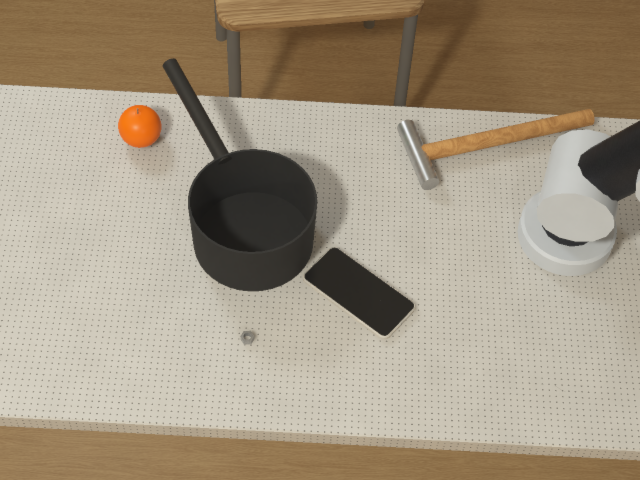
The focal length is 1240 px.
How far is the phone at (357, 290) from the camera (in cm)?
171.2
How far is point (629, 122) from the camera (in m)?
1.845
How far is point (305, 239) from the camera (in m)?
1.618
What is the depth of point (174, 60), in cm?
172.0
